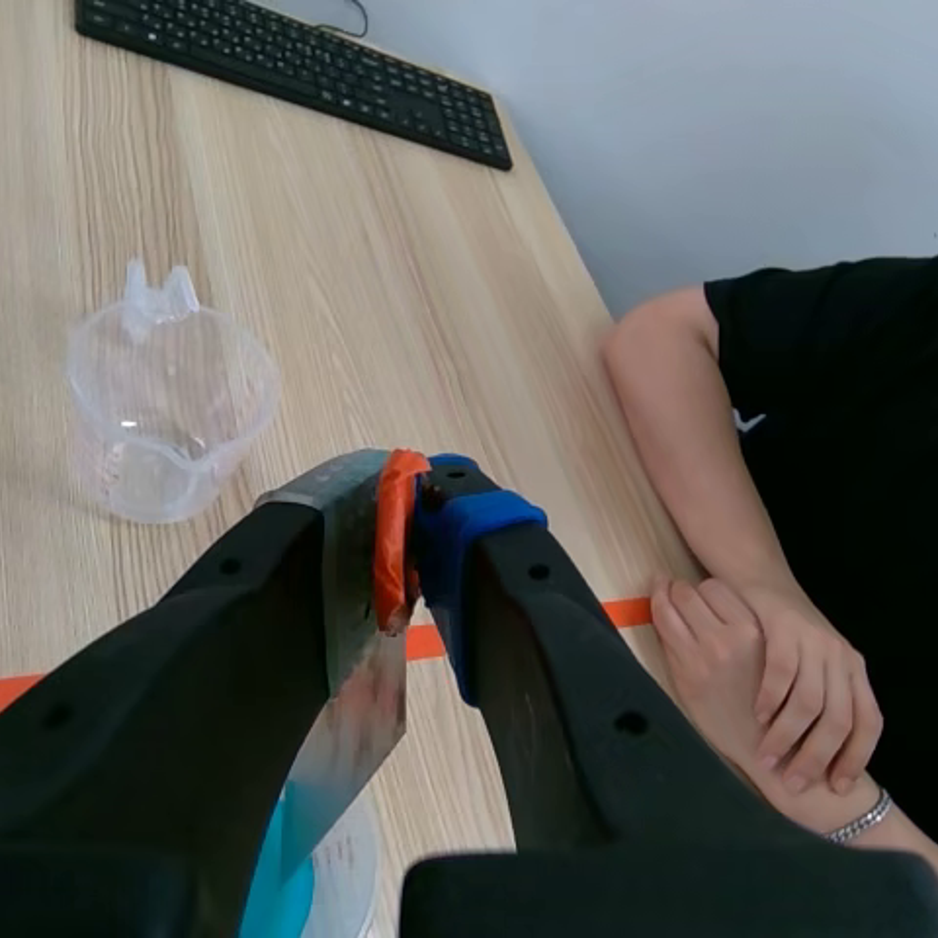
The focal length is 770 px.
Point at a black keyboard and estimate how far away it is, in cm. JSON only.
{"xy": [231, 40], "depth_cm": 65.8}
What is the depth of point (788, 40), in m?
0.743
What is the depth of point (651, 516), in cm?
61.1
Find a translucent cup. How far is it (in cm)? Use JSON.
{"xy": [170, 382], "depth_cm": 42.5}
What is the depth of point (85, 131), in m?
0.532
